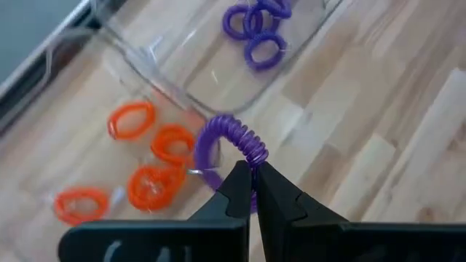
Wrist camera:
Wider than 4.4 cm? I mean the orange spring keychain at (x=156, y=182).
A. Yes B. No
A
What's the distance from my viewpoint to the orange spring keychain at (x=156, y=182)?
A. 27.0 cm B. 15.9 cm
A
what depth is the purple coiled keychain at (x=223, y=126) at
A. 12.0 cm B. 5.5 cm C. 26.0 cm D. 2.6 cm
A
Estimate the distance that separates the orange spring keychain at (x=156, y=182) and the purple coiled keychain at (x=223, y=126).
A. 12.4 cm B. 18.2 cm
B
